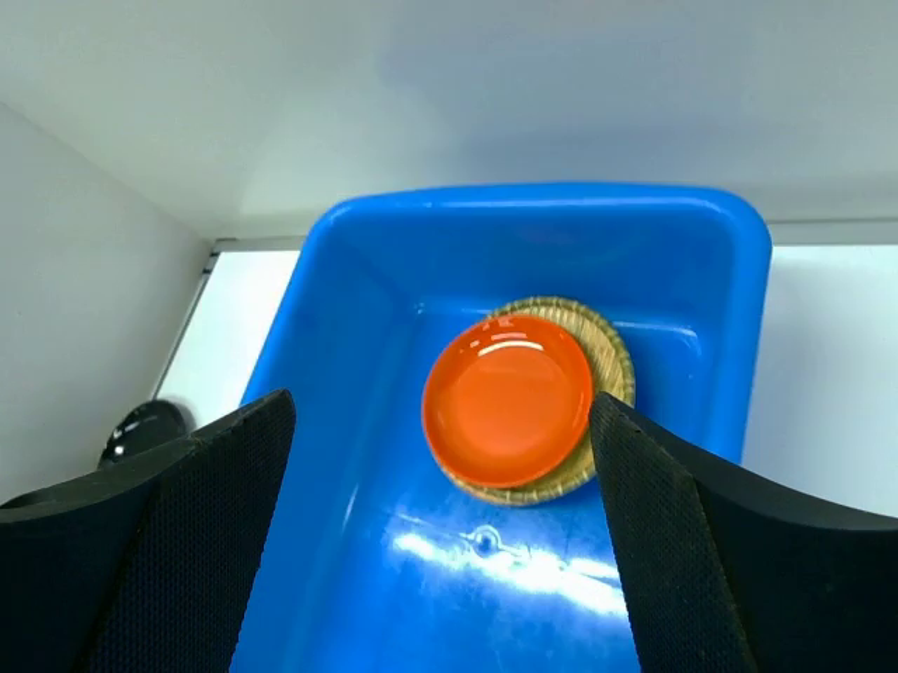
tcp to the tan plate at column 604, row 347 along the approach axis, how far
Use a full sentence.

Measured along the approach axis, the fingertips are short of the tan plate at column 604, row 347 by 20.0 centimetres.

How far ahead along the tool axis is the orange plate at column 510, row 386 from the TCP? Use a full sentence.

In the gripper's forward direction, the gap from the tips to the orange plate at column 510, row 386 measures 18.7 centimetres.

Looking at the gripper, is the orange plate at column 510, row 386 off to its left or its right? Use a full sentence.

In this image, the orange plate at column 510, row 386 sits on the gripper's right.

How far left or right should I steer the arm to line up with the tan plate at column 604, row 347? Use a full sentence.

The left/right displacement of the tan plate at column 604, row 347 relative to the tool tip is 12.1 centimetres to the right.

